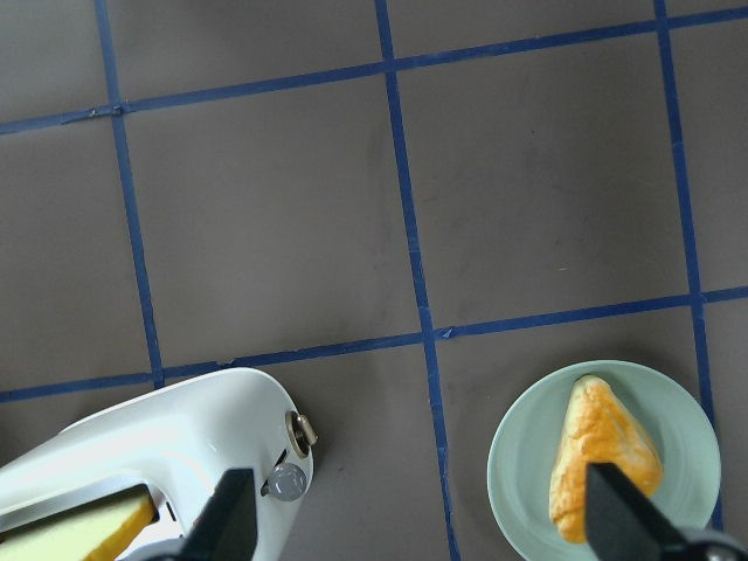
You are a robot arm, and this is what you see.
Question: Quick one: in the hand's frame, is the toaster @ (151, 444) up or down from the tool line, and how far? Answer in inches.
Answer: Down by 2.2 in

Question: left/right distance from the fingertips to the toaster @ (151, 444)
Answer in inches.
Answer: Left by 5.9 in

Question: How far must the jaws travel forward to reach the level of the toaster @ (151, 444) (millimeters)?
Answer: 165 mm

